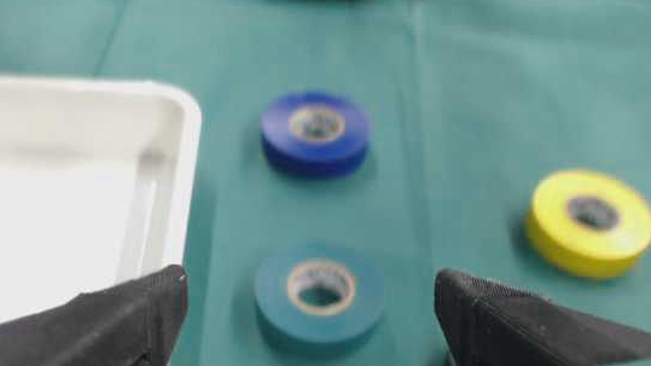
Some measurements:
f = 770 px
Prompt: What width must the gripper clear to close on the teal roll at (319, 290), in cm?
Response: 6.9 centimetres

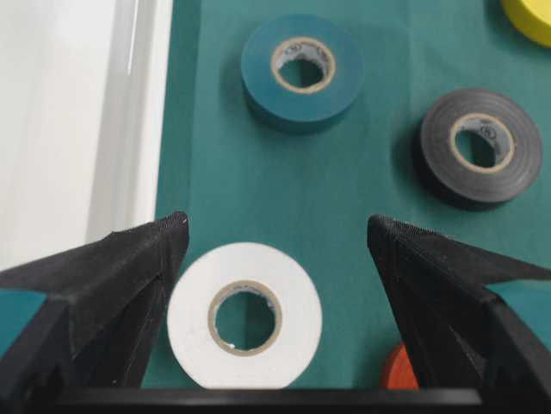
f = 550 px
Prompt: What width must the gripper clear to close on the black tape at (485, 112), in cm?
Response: 6.9 centimetres

